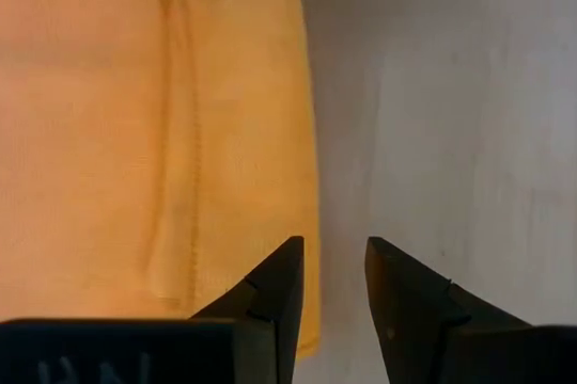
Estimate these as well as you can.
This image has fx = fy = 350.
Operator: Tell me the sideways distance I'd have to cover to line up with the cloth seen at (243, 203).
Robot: It's 38 mm left.
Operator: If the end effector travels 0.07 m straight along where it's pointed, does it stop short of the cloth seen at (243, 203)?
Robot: no
